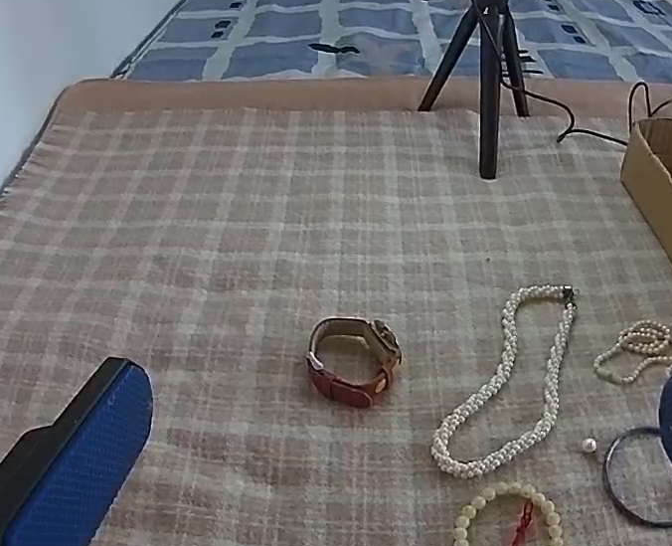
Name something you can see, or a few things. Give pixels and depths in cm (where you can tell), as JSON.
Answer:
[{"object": "long pearl necklace", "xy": [512, 385]}, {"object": "dark bangle", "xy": [635, 475]}, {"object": "checked blanket", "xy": [220, 243], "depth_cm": 48.5}, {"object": "cream bead bracelet", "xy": [510, 536]}, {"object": "smaller pearl strand", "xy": [640, 350]}, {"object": "tripod", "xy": [497, 62], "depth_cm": 52.9}]

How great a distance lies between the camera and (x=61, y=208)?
52.3 cm

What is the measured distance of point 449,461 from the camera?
0.330 m

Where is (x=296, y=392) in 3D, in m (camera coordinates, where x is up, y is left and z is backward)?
(-0.075, 0.025, -0.379)

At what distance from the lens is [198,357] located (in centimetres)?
40.0

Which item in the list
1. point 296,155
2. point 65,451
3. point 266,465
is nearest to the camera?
point 65,451

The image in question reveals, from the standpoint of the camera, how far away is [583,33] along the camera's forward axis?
89.2cm

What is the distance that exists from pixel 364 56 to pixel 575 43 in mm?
347

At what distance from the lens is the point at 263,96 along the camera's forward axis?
670 mm

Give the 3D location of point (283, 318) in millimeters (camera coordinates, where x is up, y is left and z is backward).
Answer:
(-32, 36, -424)

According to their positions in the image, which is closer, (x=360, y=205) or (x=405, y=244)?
(x=405, y=244)

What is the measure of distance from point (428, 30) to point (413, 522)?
765mm

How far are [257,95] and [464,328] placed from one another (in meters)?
0.397

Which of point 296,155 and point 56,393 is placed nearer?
point 56,393

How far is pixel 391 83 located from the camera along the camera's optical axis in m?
0.697

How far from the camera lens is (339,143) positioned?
597 mm

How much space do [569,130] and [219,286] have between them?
400 millimetres

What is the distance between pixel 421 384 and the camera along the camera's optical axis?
380mm
